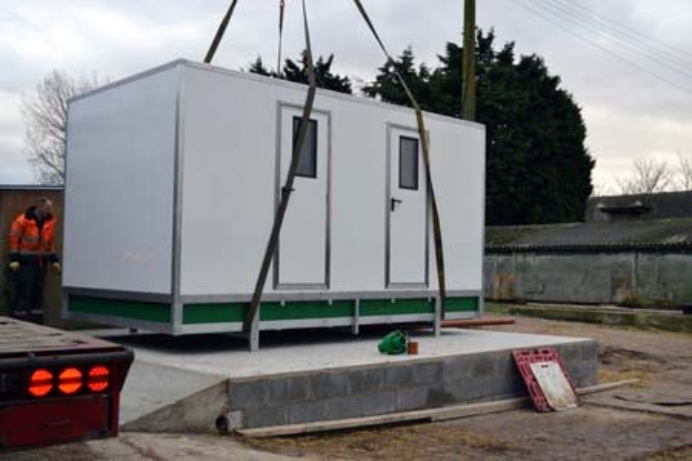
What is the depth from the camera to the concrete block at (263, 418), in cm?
710.5
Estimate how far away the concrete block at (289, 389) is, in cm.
726.6
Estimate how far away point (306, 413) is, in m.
7.438
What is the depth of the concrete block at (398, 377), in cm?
821.5
